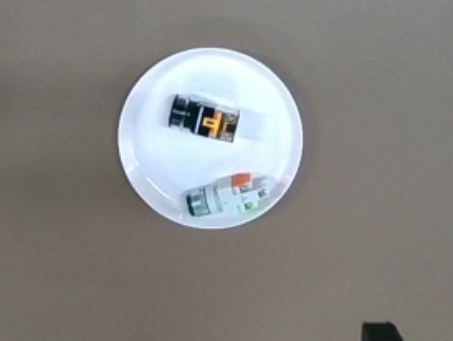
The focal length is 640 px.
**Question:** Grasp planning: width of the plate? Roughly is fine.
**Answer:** 184 mm

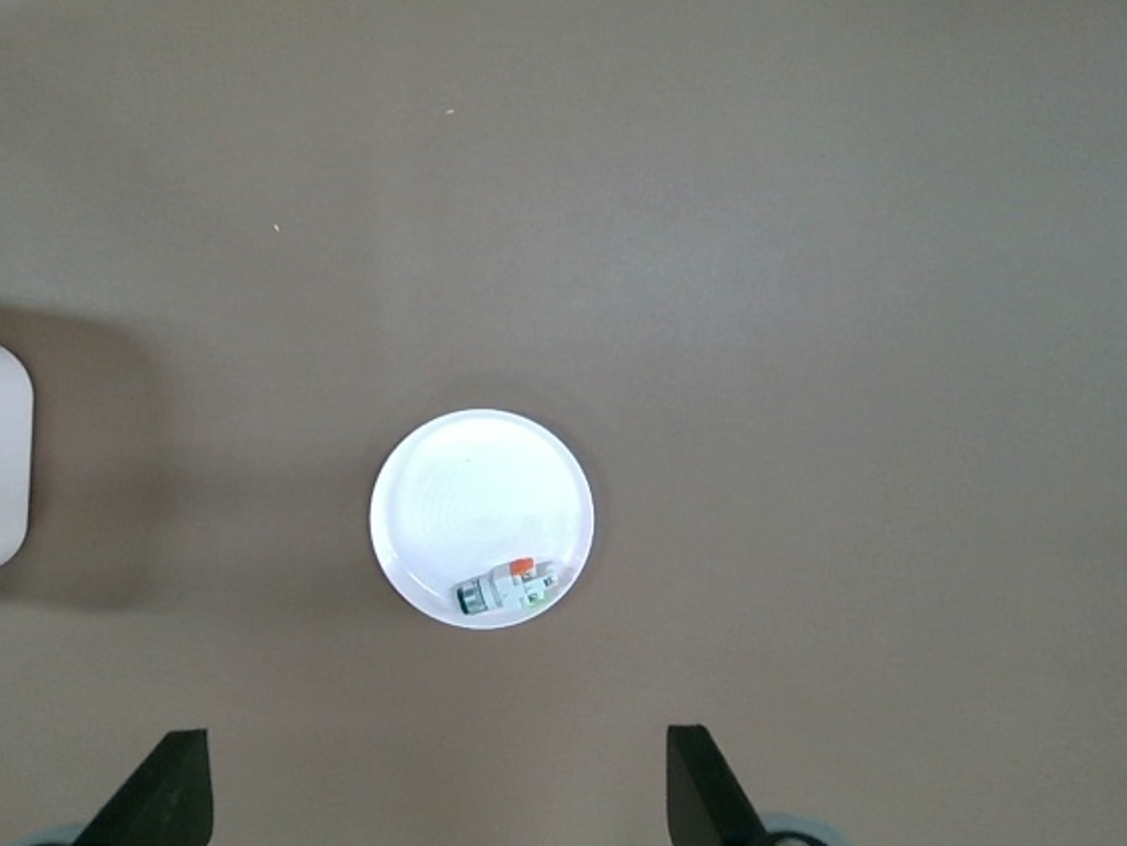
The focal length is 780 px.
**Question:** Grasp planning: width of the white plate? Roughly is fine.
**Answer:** 183 mm

